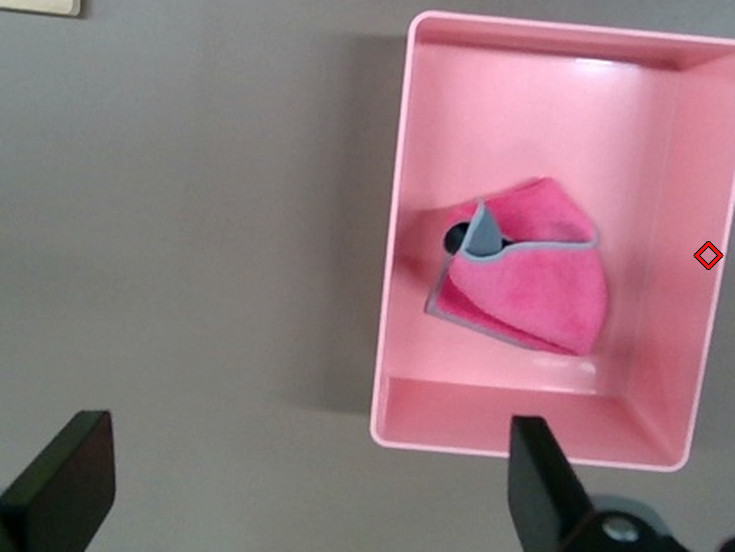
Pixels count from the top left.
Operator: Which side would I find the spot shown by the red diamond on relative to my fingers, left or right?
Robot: right
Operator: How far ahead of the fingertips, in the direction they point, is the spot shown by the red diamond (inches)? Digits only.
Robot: 13.0
